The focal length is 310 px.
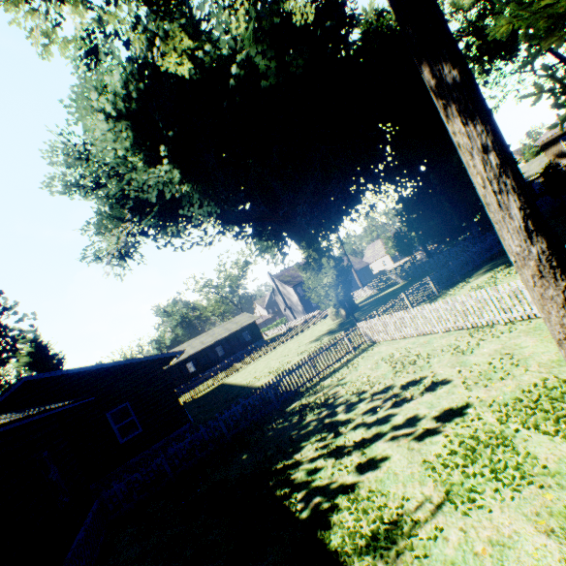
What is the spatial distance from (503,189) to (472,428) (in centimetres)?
460

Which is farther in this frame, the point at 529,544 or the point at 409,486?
the point at 409,486

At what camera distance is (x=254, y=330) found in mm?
52814

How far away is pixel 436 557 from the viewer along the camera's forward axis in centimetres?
407

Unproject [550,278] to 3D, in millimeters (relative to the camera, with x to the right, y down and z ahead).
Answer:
(3981, -62, 4556)

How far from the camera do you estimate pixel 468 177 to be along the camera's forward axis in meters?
27.2

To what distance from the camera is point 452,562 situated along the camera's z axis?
3910 mm

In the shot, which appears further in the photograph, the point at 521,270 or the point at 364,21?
the point at 364,21

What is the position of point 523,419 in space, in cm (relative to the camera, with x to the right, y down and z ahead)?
(446, 253, 565)

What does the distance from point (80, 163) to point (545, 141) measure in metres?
57.1

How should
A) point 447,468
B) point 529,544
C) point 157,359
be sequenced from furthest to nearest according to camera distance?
point 157,359, point 447,468, point 529,544

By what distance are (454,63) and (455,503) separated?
6625 millimetres

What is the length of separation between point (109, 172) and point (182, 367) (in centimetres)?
2919

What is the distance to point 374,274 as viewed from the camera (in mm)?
73829

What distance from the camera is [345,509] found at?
5814 mm

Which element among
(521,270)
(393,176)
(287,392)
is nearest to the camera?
(521,270)

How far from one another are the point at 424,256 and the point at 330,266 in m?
35.8

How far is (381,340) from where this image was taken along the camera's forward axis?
51.4ft

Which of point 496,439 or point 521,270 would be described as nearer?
point 521,270

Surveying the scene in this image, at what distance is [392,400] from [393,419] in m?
1.05

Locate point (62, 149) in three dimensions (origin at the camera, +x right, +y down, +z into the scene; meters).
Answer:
(-23.80, -14.36, 34.05)

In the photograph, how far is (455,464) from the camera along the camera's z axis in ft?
17.6

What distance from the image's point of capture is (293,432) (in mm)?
10624
